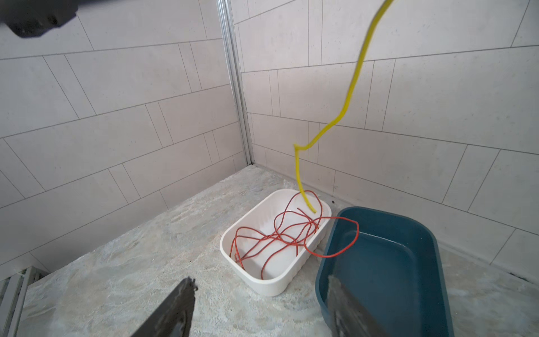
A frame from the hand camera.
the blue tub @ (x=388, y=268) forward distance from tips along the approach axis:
19 cm.
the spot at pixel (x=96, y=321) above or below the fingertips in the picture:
Below.
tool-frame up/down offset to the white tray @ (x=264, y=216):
21 cm down.
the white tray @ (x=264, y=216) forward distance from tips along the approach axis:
34 cm.
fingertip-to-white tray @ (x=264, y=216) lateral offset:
2 cm right.
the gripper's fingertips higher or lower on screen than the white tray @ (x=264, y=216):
Lower.
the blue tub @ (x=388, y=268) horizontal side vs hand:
Right.
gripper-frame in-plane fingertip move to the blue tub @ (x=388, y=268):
25 cm right, then 22 cm down.
